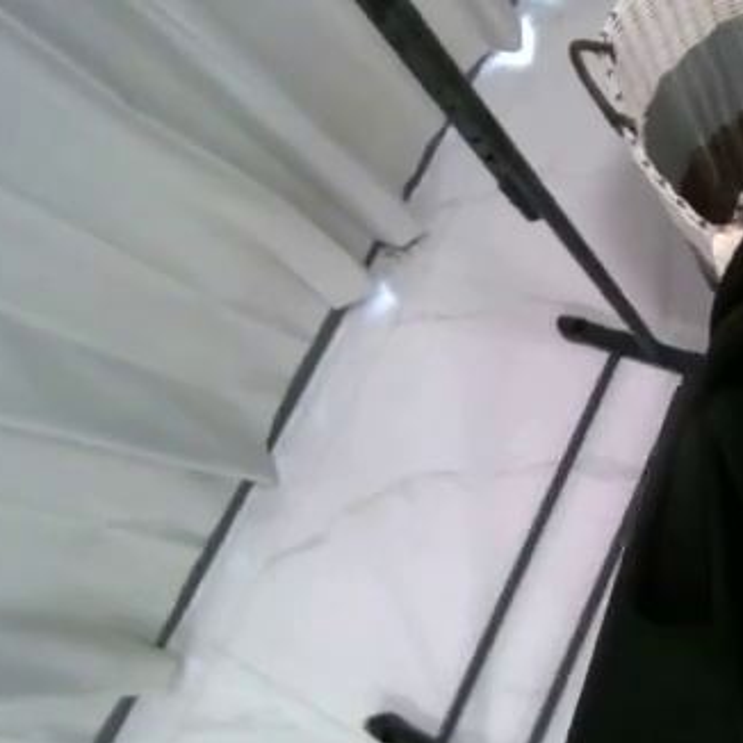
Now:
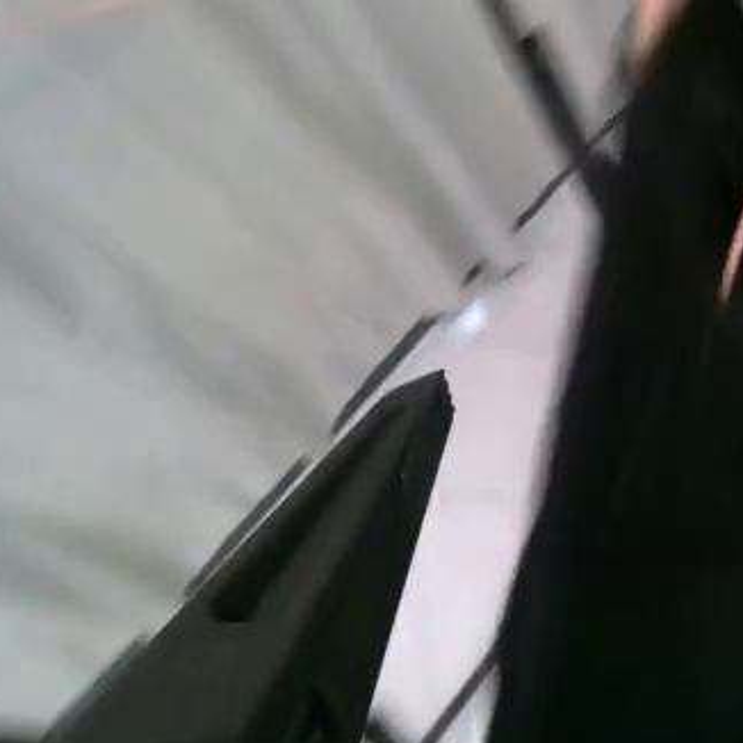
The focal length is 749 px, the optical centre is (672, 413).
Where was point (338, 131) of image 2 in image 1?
[191, 130]
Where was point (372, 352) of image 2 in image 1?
[289, 355]
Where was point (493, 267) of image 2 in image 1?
[393, 243]
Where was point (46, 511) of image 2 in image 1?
out of view
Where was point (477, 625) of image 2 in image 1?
[468, 603]
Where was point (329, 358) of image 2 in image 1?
[245, 373]
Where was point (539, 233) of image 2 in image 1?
[431, 197]
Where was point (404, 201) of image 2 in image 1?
[282, 192]
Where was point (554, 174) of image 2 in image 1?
[433, 134]
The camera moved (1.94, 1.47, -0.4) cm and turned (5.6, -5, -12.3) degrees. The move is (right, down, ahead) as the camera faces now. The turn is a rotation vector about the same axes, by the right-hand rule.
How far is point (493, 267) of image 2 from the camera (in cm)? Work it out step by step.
Same point in image 1: (393, 243)
Lens distortion: small
With the camera's turn undone = (393, 243) rotated by (-5.6, 5, 12.3) degrees = (502, 276)
Parallax in x = 502 - 493 = 9 px, too small to triangulate
Depth ≈ 157.5 cm
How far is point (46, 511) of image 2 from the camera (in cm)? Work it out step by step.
Same point in image 1: out of view, so can't triangulate
Depth ≈ 117.8 cm
